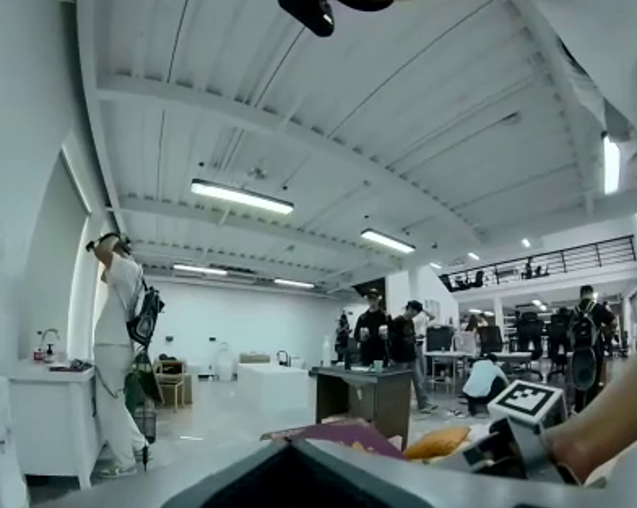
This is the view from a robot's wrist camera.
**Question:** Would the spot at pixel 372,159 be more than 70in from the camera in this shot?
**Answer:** Yes

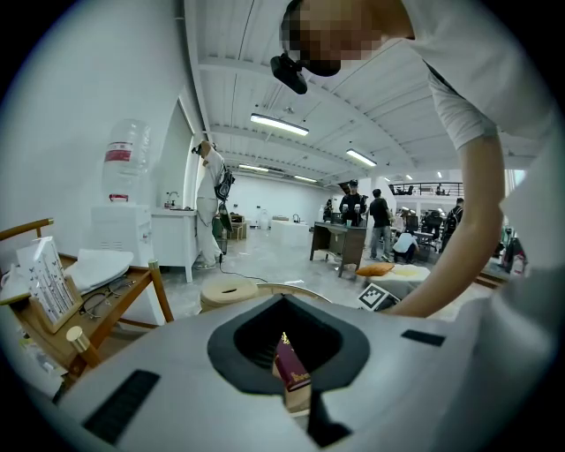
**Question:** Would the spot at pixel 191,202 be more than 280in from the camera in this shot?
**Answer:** No

